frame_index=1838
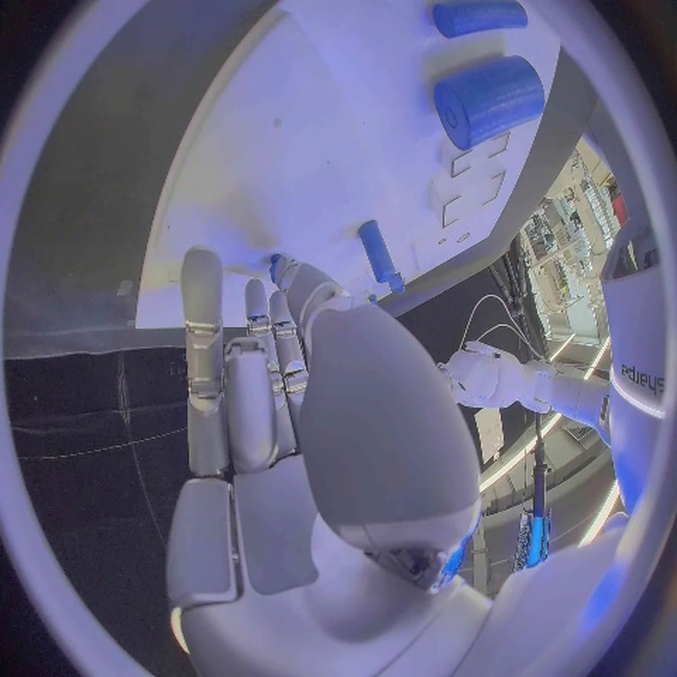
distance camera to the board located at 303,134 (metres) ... 0.07
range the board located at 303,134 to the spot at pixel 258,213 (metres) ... 0.05
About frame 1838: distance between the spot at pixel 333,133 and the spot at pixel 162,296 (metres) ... 0.16
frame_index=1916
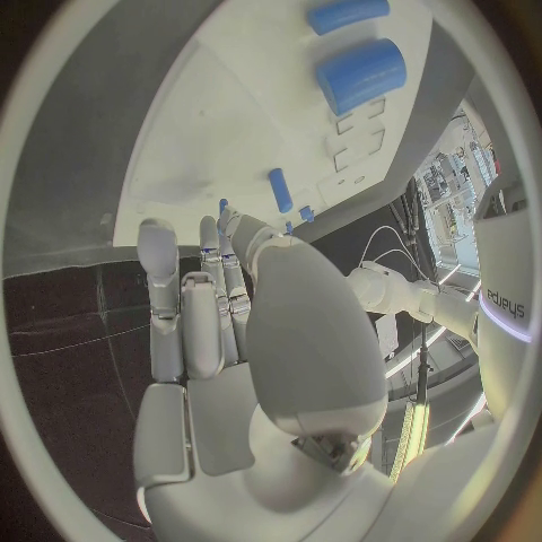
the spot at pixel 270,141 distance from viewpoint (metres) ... 0.12
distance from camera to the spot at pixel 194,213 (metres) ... 0.18
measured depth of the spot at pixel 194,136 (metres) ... 0.09
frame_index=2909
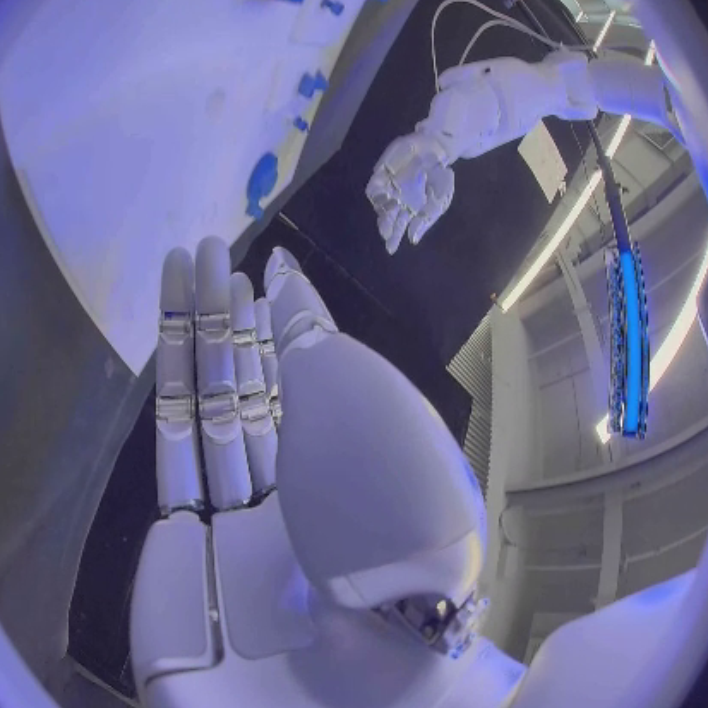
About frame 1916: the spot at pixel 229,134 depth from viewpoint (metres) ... 0.10
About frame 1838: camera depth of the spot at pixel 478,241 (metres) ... 0.29
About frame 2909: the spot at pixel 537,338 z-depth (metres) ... 2.54
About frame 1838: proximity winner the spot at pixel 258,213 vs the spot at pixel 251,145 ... spot at pixel 251,145
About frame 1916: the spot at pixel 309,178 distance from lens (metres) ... 0.20
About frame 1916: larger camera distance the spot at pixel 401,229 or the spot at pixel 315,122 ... spot at pixel 401,229
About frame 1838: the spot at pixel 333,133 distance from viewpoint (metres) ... 0.07
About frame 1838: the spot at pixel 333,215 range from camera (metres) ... 0.13
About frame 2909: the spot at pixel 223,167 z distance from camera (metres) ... 0.16
